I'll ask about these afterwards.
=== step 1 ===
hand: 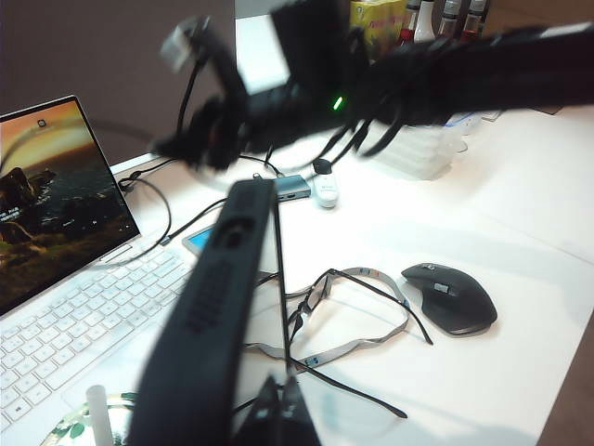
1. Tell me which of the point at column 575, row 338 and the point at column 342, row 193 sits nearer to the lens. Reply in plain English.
In the comparison between the point at column 575, row 338 and the point at column 342, row 193, the closer to the camera is the point at column 575, row 338.
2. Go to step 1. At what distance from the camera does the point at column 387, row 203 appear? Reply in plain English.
The range from the camera to the point at column 387, row 203 is 71.6 centimeters.
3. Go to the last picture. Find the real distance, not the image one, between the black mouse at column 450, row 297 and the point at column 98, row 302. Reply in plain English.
The vector from the black mouse at column 450, row 297 to the point at column 98, row 302 has a length of 41.5 centimeters.
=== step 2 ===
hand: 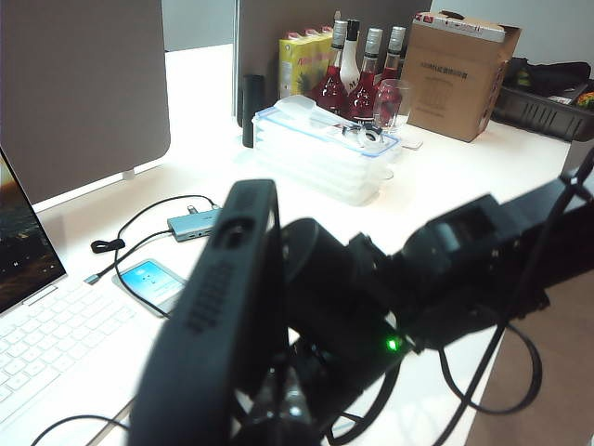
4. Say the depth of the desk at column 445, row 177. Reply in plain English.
The camera's distance to the desk at column 445, row 177 comes out to 98.9 centimeters.
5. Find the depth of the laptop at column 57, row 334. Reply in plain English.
In this image, the depth of the laptop at column 57, row 334 is roughly 48.9 centimeters.
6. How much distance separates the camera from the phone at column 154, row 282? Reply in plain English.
As far as I can tell, the phone at column 154, row 282 is 58.4 centimeters from the camera.
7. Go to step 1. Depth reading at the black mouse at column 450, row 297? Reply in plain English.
The range from the camera to the black mouse at column 450, row 297 is 50.4 centimeters.
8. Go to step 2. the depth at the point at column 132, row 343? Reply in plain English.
From the lens, the point at column 132, row 343 is about 49.3 centimeters away.
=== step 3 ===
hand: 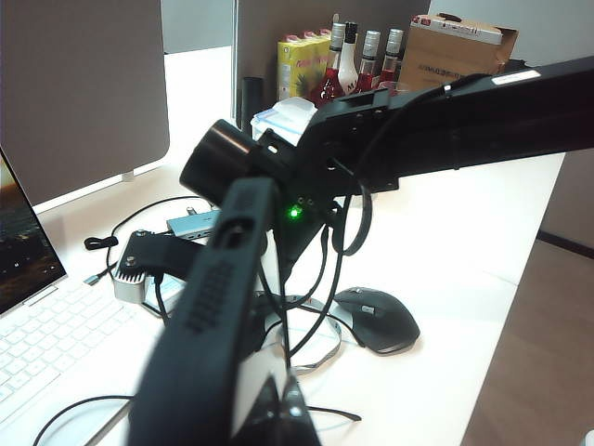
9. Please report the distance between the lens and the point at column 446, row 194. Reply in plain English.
Along the camera's viewing axis, the point at column 446, row 194 is 93.1 centimeters out.
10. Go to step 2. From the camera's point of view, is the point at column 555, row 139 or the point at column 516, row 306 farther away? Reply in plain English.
Ranking the point at column 516, row 306 and the point at column 555, row 139 by depth, the farther comes out as the point at column 555, row 139.
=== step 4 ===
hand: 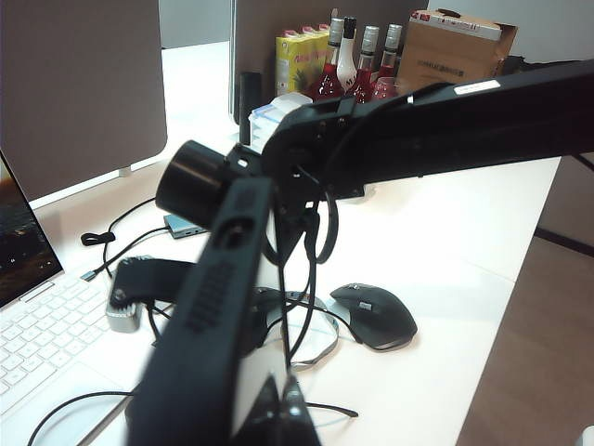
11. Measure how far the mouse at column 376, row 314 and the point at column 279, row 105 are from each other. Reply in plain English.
distance from the mouse at column 376, row 314 to the point at column 279, row 105 is roughly 52.4 centimeters
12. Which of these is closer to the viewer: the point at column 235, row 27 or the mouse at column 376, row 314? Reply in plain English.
Depth-wise, of the point at column 235, row 27 and the mouse at column 376, row 314, the nearer is the mouse at column 376, row 314.
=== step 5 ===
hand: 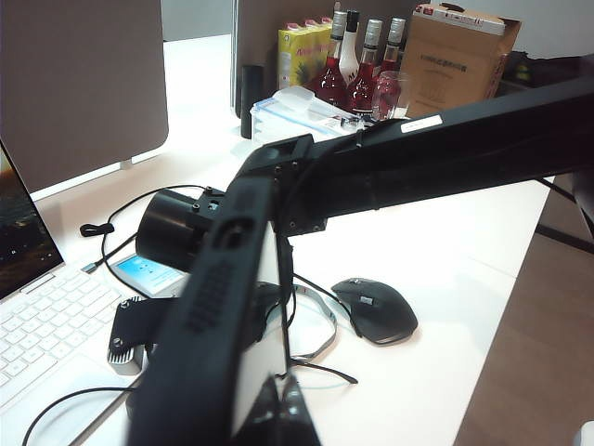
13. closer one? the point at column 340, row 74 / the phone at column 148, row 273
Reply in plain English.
Between the point at column 340, row 74 and the phone at column 148, row 273, the one closer to the camera is the phone at column 148, row 273.
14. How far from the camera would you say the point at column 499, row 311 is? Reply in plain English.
The distance between the lens and the point at column 499, row 311 is 61.7 centimeters.
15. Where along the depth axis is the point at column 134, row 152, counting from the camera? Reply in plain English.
The picture puts the point at column 134, row 152 at a depth of 80.3 centimeters.
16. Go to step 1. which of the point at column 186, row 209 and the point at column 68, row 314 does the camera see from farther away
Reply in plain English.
Between the point at column 186, row 209 and the point at column 68, row 314, the more distant from the lens is the point at column 186, row 209.
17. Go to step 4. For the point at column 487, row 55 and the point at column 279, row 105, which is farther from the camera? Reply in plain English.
Between the point at column 487, row 55 and the point at column 279, row 105, the one lying at greater depth is the point at column 487, row 55.
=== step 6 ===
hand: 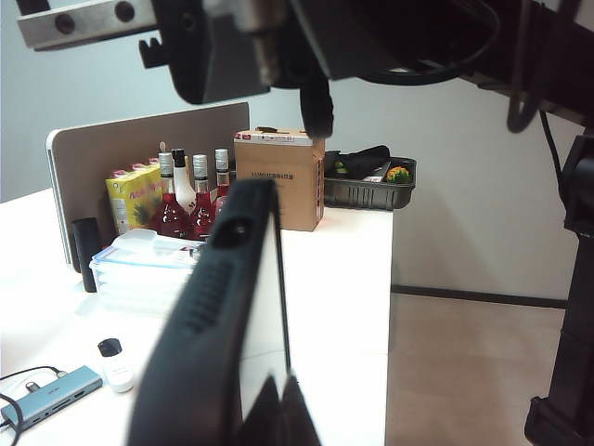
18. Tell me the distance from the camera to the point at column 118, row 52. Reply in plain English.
As far as I can tell, the point at column 118, row 52 is 205.7 centimeters from the camera.
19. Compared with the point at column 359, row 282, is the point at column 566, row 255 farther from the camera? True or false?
True
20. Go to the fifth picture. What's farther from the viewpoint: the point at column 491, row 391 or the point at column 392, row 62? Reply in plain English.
Of the two, the point at column 491, row 391 and the point at column 392, row 62, the farther is the point at column 491, row 391.
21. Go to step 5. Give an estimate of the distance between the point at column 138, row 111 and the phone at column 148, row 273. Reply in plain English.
The distance of the point at column 138, row 111 from the phone at column 148, row 273 is about 34.4 centimeters.
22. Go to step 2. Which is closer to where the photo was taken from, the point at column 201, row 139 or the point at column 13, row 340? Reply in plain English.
Of the two, the point at column 201, row 139 and the point at column 13, row 340, the one nearest the camera is the point at column 13, row 340.
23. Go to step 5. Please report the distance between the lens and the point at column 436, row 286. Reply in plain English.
The camera's distance to the point at column 436, row 286 comes out to 64.5 centimeters.
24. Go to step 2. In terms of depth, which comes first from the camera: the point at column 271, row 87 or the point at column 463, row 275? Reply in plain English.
From the camera's viewpoint, the closer of the point at column 271, row 87 and the point at column 463, row 275 is the point at column 463, row 275.
